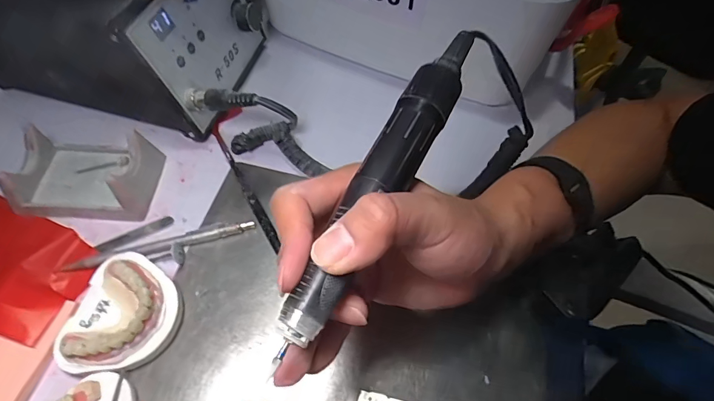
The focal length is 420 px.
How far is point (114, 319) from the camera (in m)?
0.254
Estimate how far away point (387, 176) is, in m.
0.185
